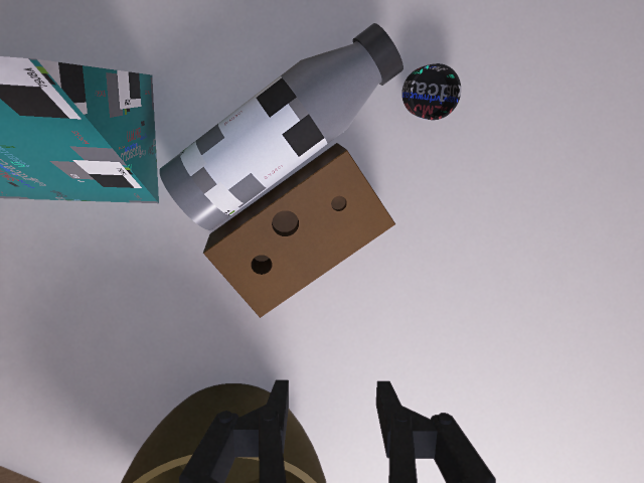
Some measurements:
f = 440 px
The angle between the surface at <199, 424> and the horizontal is 83 deg.
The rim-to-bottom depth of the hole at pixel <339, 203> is 0.4 centimeters.
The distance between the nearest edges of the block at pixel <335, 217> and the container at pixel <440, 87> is 4.8 centimeters.
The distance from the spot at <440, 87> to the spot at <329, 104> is 8.8 centimeters.
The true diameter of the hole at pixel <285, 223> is 1.6 centimeters.
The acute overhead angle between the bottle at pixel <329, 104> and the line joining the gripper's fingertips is 36 deg.
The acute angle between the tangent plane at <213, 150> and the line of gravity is 53 deg.
